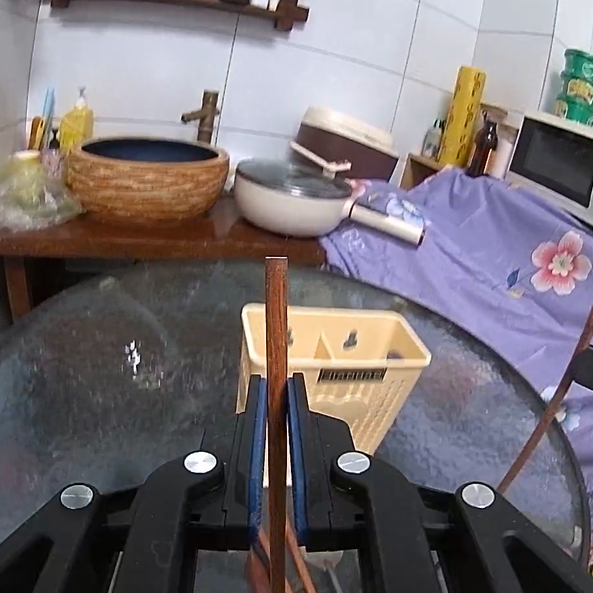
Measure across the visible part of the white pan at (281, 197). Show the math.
Real span ≈ 43.4 cm
Opposite edges: (233, 188), (419, 225)
Apparent span = √((419 − 233)² + (225 − 188)²) = 190 px
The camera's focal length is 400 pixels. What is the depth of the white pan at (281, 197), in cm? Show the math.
Depth = focal length × real span ÷ apparent span = 400 × 43.4 ÷ 190 = 91.4 cm
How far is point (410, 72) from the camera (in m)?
1.210
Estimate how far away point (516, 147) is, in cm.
101.0
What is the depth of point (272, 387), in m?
0.120
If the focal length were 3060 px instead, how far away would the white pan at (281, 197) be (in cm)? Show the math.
Depth = focal length × real span ÷ apparent span = 3060 × 43.4 ÷ 190 = 699.0 cm
